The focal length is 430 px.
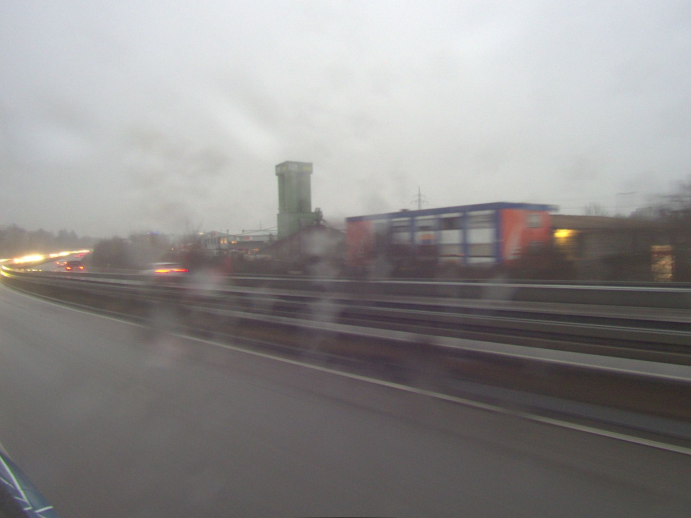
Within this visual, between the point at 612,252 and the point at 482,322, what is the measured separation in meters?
15.1

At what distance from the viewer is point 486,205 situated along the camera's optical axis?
4480cm

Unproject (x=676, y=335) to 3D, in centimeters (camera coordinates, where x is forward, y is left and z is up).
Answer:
(431, -334, -75)

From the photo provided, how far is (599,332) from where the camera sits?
4856 mm

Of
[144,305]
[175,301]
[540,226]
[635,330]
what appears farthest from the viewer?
[540,226]

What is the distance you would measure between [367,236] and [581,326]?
70.9 ft

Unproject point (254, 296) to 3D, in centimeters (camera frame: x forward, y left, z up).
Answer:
(1065, 224, -90)

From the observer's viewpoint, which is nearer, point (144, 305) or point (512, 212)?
point (144, 305)

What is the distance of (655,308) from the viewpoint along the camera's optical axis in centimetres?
467

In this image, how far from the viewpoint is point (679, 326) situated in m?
4.86

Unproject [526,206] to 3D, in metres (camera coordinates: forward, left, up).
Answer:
(46.18, -19.47, 5.51)

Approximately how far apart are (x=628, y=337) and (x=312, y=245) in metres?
24.7

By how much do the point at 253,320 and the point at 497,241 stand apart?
37541mm

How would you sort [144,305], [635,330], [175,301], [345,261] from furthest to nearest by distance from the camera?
[345,261]
[144,305]
[175,301]
[635,330]

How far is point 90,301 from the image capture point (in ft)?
56.6

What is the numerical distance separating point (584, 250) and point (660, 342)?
51.4 ft

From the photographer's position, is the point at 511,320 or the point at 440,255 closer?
the point at 511,320

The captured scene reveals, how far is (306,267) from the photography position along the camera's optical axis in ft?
96.1

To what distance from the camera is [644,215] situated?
1730 cm

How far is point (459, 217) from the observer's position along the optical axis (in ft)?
156

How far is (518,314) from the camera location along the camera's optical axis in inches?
243

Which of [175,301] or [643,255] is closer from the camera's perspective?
[175,301]

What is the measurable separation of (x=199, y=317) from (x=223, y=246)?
1304 inches
